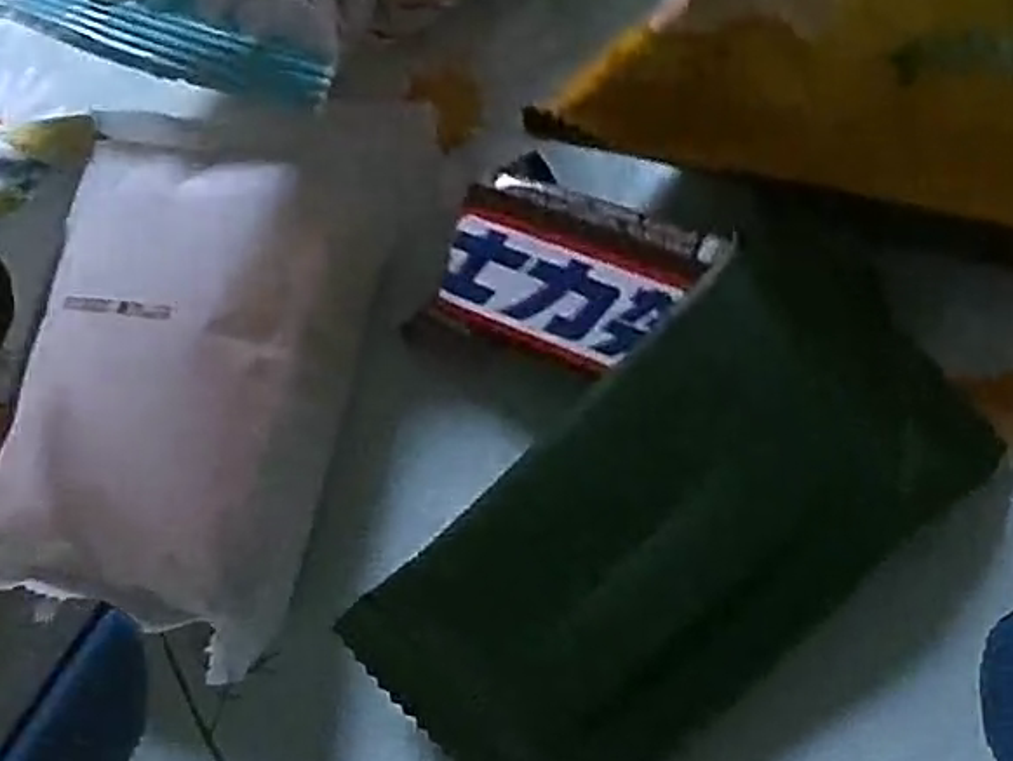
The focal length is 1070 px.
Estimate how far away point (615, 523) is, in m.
0.15
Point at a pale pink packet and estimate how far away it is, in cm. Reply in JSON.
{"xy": [187, 387], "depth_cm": 17.2}
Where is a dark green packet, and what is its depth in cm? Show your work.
Location: (676, 544)
Edges: (440, 754), (899, 329)
Span in the image = sqrt((899 - 440)^2 + (754 - 329)^2) = 626 px
Physical span ≈ 9.7 cm
Depth = focal length * physical span / span in the image = 1070 * 9.7 / 626 = 16.6 cm
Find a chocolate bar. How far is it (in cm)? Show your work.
Location: (580, 300)
Edges: (542, 357), (599, 200)
Span in the image = sqrt((599 - 542)^2 + (357 - 200)^2) = 167 px
Physical span ≈ 2.7 cm
Depth = focal length * physical span / span in the image = 1070 * 2.7 / 167 = 17.3 cm
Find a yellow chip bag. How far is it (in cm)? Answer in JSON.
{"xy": [919, 39], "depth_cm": 13.6}
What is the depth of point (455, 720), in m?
0.16
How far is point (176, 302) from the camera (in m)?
0.18
